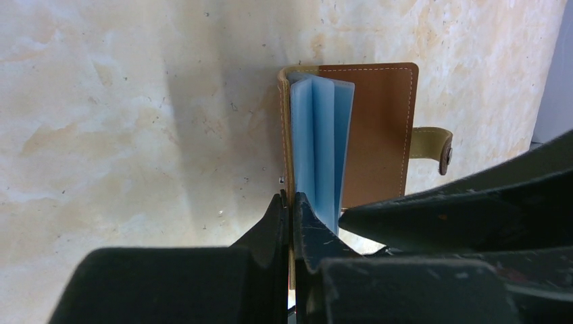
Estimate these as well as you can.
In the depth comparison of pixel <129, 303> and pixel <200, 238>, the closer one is pixel <129, 303>.
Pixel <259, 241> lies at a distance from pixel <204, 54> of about 11.1 cm.
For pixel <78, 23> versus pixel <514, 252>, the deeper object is pixel <78, 23>.
